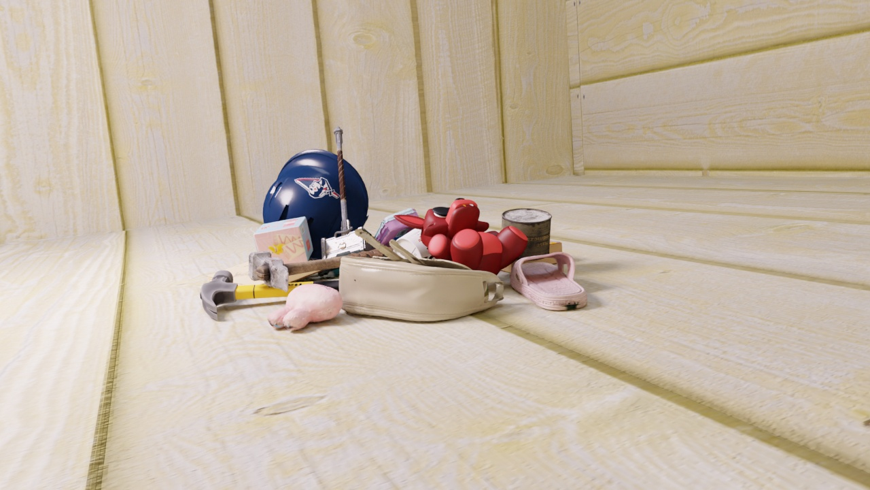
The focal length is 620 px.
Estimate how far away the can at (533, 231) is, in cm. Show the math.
Edges: (501, 225), (550, 225)
Physical size parallel to the image plane ≈ 9.0 cm
Size in the image = 550 - 501 = 49 px
Distance = focal length * physical size / size in the image = 620 * 9.0 / 49 = 113.9 cm
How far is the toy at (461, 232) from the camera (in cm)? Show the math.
Edges: (396, 215), (523, 252)
Physical size parallel to the image plane ≈ 22.9 cm
Size in the image = sqrt((523 - 396)^2 + (252 - 215)^2) = 132 px
Distance = focal length * physical size / size in the image = 620 * 22.9 / 132 = 107.6 cm
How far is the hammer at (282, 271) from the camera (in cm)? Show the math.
Edges: (248, 260), (381, 255)
Physical size parallel to the image plane ≈ 24.2 cm
Size in the image = sqrt((381 - 248)^2 + (260 - 255)^2) = 133 px
Distance = focal length * physical size / size in the image = 620 * 24.2 / 133 = 112.8 cm
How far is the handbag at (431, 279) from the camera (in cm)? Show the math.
Edges: (342, 257), (489, 308)
Physical size parallel to the image plane ≈ 24.3 cm
Size in the image = sqrt((489 - 342)^2 + (308 - 257)^2) = 156 px
Distance = focal length * physical size / size in the image = 620 * 24.3 / 156 = 96.6 cm
